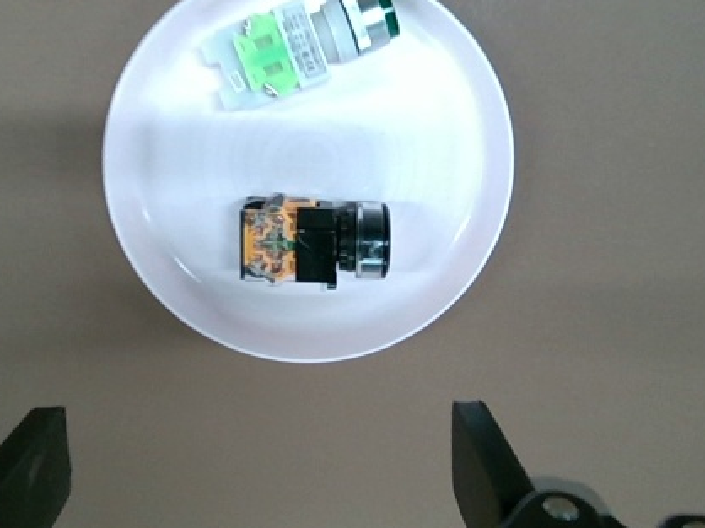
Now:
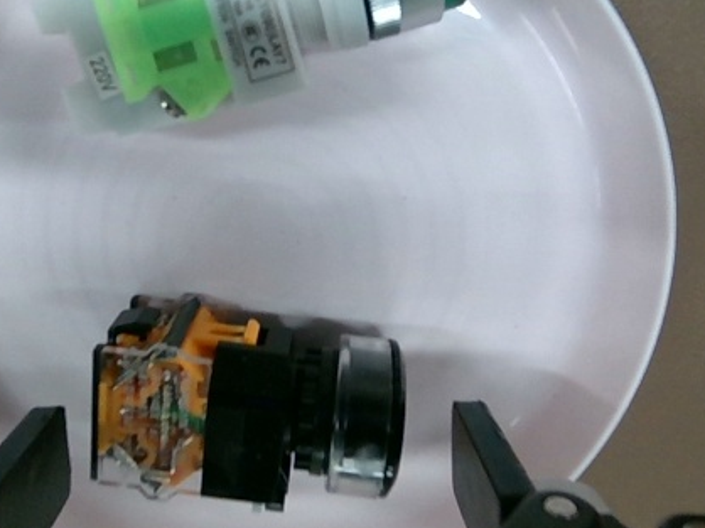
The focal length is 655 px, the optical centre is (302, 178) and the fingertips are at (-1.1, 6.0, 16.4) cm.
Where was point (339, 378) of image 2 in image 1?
[358, 220]
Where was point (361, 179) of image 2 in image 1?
[361, 126]
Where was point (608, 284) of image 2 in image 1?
[487, 170]
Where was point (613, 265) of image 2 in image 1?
[488, 160]
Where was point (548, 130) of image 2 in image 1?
[450, 94]
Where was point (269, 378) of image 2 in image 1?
[324, 221]
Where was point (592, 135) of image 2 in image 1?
[471, 95]
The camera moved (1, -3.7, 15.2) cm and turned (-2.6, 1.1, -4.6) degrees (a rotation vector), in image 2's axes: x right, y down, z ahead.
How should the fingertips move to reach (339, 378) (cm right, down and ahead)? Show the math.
Same point in image 1: (358, 220)
Lens distortion: small
With the camera's turn undone = (358, 220) rotated by (2.6, -1.1, 4.6) degrees = (343, 194)
Disparity in y = 194 - 378 = -184 px
Pixels from centre = 194 - 178 = 16 px
Depth = (focal length · move down - pixels from centre · move ahead) / disparity = (655 · (-3.7) - 16 · 15.2) / (-184) = (-2423.5 - 243.2) / (-184) = -2666.7 / (-184) = 14.5 cm
Right of the camera = (x - centre x) · depth / focal length = (339 - 302) · 14.5 / 655 = 0.8 cm
Down from the camera = (y - centre y) · depth / focal length = (378 - 178) · 14.5 / 655 = 4.4 cm
From the fingertips = (right, down, depth) - fingertips = (0.8, 4.4, 14.5) - (-1.1, 6.0, 16.4) = (1.9, -1.6, -1.9) cm
Between the fingers? maybe
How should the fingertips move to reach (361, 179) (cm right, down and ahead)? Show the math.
Same point in image 1: (361, 126)
Lens distortion: small
With the camera's turn undone = (361, 126) rotated by (2.6, -1.1, 4.6) degrees = (354, 101)
Disparity in y = 101 - 179 = -78 px
Pixels from centre = 101 - 178 = -77 px
Depth = (focal length · move down - pixels from centre · move ahead) / disparity = (655 · (-3.7) - (-77) · 15.2) / (-78) = (-2423.5 - (-1170.4)) / (-78) = -1253.1 / (-78) = 16.1 cm
Right of the camera = (x - centre x) · depth / focal length = (361 - 302) · 16.1 / 655 = 1.5 cm
Down from the camera = (y - centre y) · depth / focal length = (179 - 178) · 16.1 / 655 = 0.0 cm
From the fingertips = (right, down, depth) - fingertips = (1.5, 0.0, 16.1) - (-1.1, 6.0, 16.4) = (2.6, -6.0, -0.3) cm
Between the fingers? no
